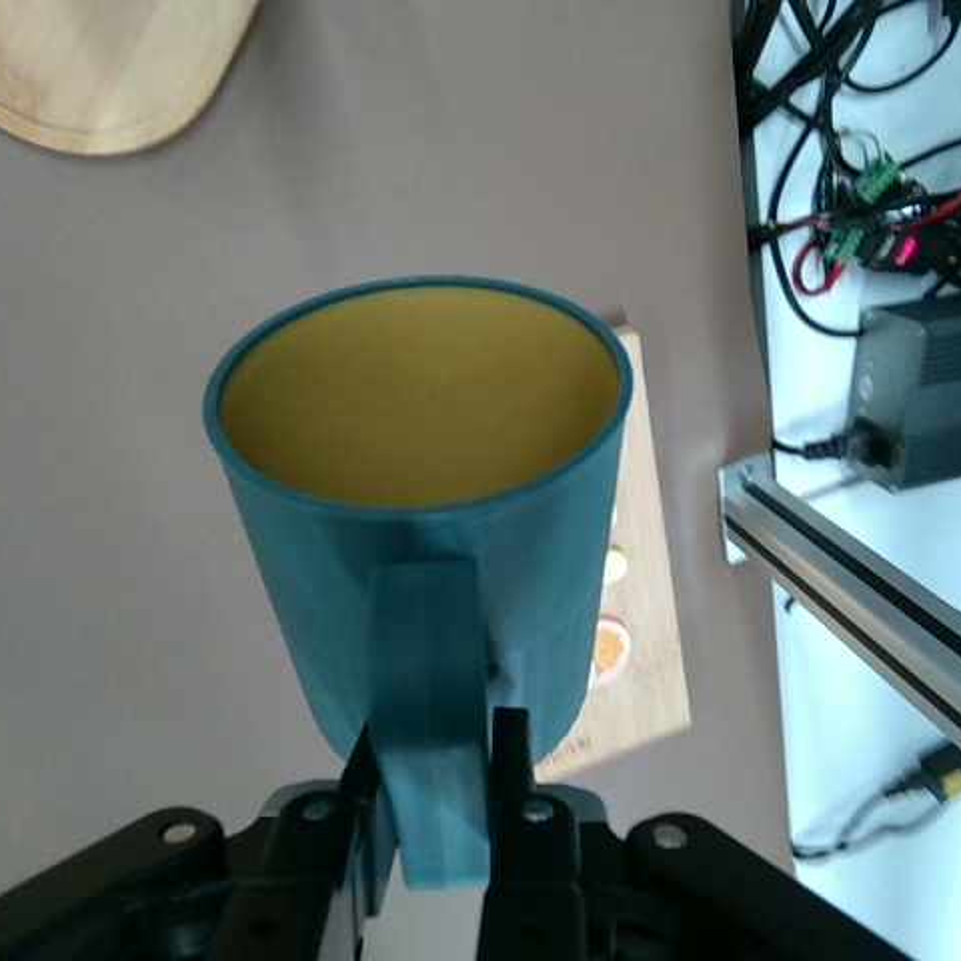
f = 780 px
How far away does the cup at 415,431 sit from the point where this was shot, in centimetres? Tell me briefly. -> The camera sees the cup at 415,431 at a depth of 19.8 centimetres.
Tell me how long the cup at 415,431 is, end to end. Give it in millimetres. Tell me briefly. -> The span of the cup at 415,431 along its longest direction is 115 millimetres.
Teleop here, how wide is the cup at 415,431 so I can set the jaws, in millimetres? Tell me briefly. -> The span of the cup at 415,431 from edge to edge is 67 millimetres.
